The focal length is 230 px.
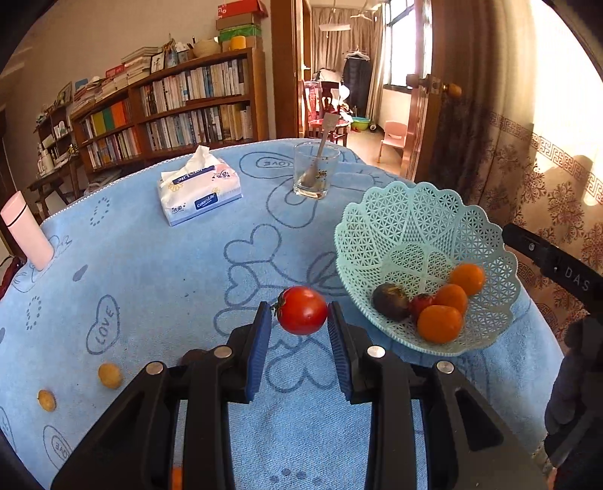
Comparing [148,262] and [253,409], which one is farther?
[148,262]

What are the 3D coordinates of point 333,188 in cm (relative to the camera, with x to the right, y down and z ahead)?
(5.8, -10.0, 37.7)

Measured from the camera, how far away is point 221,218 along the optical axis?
0.321 meters

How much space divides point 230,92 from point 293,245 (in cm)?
114.0

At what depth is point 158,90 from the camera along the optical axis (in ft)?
3.134

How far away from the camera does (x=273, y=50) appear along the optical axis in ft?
3.084

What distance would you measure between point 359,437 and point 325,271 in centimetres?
17.5

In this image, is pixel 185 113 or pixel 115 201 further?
pixel 185 113

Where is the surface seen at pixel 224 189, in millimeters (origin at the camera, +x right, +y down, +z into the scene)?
(-113, -90, 334)

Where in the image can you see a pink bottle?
(26, 233)

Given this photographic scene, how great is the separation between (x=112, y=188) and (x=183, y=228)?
257 mm

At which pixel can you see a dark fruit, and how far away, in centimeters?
(391, 302), 19.2 centimeters

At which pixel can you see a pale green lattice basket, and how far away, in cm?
[415,210], 27.3 cm

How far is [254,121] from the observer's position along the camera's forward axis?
40.72 inches

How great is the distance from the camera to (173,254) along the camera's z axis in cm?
27.0

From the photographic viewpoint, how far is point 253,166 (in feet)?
1.426

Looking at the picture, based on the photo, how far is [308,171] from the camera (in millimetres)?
335

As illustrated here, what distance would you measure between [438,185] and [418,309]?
97.1 cm

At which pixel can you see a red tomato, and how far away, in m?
(301, 310), 0.110 m

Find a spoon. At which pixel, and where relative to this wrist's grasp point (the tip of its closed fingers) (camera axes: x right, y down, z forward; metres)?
(313, 171), offset (0.022, -0.149, 0.203)

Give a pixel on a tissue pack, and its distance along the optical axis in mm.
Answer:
[199,188], 311 mm

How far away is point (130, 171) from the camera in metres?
1.408
